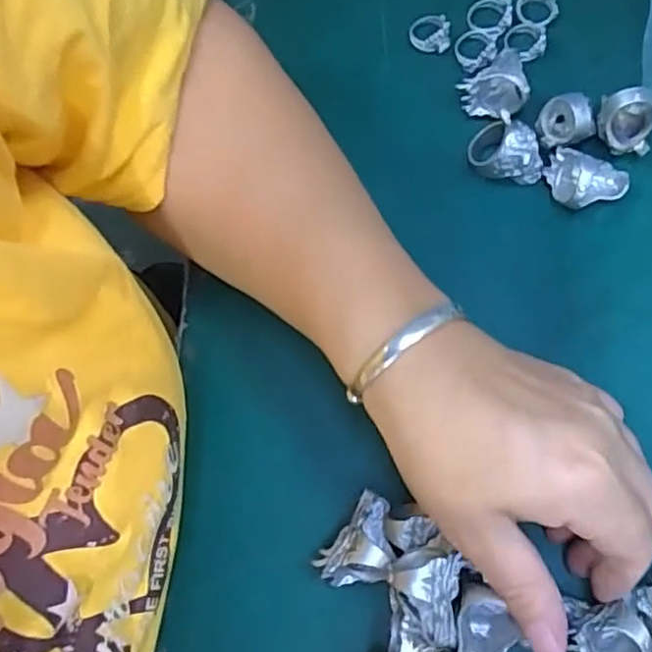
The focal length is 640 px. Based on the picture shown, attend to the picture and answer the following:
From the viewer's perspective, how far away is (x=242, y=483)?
0.288 metres

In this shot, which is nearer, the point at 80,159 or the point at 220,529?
the point at 80,159

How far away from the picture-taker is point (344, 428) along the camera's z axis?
0.280 m

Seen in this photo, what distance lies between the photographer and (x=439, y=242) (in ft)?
1.005

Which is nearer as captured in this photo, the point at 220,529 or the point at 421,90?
the point at 220,529

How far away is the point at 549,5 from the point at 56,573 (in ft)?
1.124

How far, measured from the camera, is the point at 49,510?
20.9cm

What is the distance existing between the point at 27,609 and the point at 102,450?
0.160 ft

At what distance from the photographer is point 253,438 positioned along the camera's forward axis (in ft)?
0.958

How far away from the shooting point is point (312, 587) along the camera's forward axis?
0.885 ft

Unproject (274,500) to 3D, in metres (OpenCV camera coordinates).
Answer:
(-0.020, 0.077, 0.282)

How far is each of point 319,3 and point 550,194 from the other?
0.566ft

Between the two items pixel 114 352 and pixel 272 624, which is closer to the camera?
pixel 114 352

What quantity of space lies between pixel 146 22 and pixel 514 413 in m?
0.172

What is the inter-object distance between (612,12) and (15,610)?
37.6 cm

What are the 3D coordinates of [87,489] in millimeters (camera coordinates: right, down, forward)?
(-72, 53, 216)

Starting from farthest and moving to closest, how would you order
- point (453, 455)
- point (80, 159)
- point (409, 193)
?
point (409, 193) → point (80, 159) → point (453, 455)

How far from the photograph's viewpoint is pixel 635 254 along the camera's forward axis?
11.38 inches

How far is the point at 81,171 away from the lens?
23.7 cm

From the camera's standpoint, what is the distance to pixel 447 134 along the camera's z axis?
32.6cm

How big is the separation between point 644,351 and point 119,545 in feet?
0.757

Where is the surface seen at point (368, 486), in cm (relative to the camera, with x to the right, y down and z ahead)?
(2.0, 7.0, 27.3)

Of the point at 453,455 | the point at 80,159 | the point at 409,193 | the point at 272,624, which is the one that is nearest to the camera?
the point at 453,455
